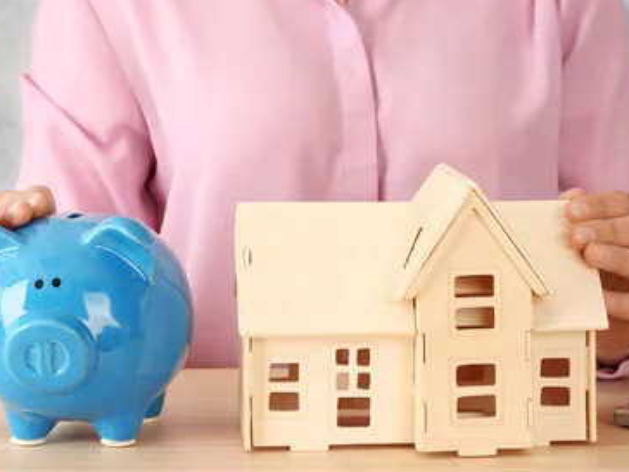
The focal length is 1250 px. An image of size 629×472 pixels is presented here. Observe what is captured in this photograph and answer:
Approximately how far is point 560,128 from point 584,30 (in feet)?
0.36

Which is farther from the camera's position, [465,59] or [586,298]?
[465,59]

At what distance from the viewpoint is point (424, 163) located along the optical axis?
1281 mm

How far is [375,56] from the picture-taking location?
130 cm

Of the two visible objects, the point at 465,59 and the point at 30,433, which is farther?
the point at 465,59

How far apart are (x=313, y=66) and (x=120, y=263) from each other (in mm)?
563

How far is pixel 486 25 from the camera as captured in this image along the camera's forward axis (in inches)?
52.2

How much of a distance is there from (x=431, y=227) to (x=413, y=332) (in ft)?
0.21

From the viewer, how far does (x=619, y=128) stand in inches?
54.0

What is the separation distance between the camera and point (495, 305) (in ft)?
2.50

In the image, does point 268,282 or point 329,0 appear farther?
point 329,0

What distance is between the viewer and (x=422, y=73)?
130 centimetres

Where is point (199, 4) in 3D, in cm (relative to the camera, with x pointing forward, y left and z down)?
(131, 12, -24)

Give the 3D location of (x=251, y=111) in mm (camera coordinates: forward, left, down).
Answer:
(1268, 64, -126)

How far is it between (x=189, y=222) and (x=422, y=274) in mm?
603

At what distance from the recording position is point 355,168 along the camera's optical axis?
1276 mm

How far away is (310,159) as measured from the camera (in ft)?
4.16

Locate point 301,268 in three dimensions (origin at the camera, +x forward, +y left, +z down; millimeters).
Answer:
(778, 8, 20)

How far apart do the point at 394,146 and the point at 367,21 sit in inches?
5.3

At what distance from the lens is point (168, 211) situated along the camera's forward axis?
134cm

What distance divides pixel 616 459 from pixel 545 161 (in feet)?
2.05
